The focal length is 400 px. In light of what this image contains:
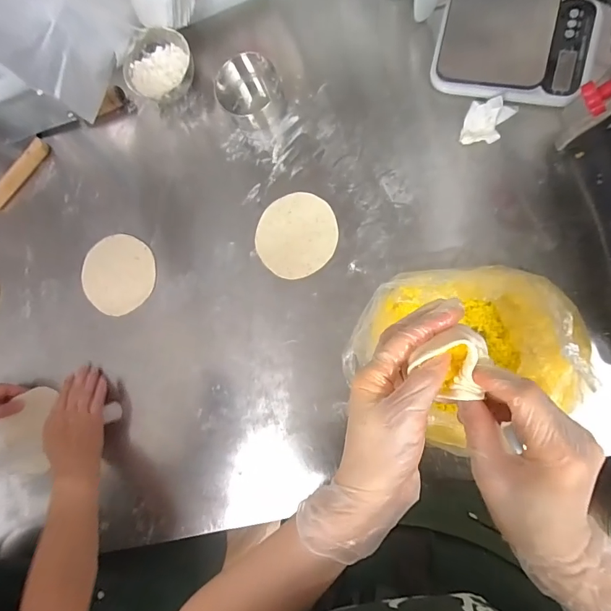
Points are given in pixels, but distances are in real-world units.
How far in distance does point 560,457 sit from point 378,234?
1.318 feet

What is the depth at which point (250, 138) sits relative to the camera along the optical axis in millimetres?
635

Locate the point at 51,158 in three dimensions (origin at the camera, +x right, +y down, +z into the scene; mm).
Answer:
(-441, -254, 701)

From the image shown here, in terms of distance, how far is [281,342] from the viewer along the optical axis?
0.601m

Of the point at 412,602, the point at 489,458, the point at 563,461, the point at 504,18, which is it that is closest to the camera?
the point at 563,461

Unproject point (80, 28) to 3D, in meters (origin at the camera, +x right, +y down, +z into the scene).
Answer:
(-0.315, -0.387, 0.565)

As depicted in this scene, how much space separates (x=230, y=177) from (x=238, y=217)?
0.222 feet

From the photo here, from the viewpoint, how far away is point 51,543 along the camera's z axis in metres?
0.473

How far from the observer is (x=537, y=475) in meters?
0.241

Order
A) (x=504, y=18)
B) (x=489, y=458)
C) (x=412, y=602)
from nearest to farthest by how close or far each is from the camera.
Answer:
1. (x=489, y=458)
2. (x=412, y=602)
3. (x=504, y=18)

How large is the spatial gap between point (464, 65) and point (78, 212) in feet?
2.113

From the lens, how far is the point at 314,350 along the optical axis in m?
0.593

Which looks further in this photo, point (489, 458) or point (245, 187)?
point (245, 187)

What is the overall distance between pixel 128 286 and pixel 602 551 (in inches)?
25.14

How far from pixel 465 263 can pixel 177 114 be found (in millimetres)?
537

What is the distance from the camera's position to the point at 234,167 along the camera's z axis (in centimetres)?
63.6

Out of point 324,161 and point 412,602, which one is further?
point 324,161

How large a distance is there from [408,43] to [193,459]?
745 mm

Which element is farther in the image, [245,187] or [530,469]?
[245,187]

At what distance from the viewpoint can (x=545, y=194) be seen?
54.9cm

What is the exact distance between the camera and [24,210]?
27.93 inches

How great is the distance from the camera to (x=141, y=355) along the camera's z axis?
25.96 inches

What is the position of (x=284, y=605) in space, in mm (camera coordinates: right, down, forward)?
(-15, 219, 296)
